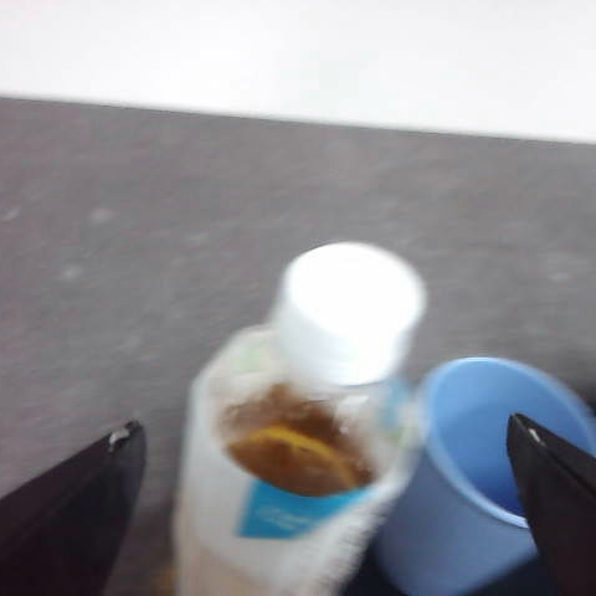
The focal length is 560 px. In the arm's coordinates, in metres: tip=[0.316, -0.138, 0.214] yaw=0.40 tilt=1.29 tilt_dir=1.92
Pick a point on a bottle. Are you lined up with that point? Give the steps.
Bottle: pixel (301, 431)
Going straight down, the gripper lands at: (308, 519)
Error right in the picture ≈ -0.005 m
Error up in the picture ≈ 0.013 m
Picture right, in the arm's axes = (cos(yaw), sin(yaw)) = (cos(0.40), sin(0.40)) = (0.921, 0.389)
Picture up, in the arm's axes = (-sin(yaw), cos(yaw)) = (-0.389, 0.921)
Move = error right * picture right + error up * picture up = -0.005 * (0.921, 0.389) + 0.013 * (-0.389, 0.921) = (-0.010, 0.010) m
Goal = tip + move = (0.316, -0.138) + (-0.010, 0.010) = (0.306, -0.128) m
Distance to move = sqrt((-0.010)^2 + 0.010^2) = 0.014 m
Lined up (within 0.02 m)? 0.014 < 0.02, so yes
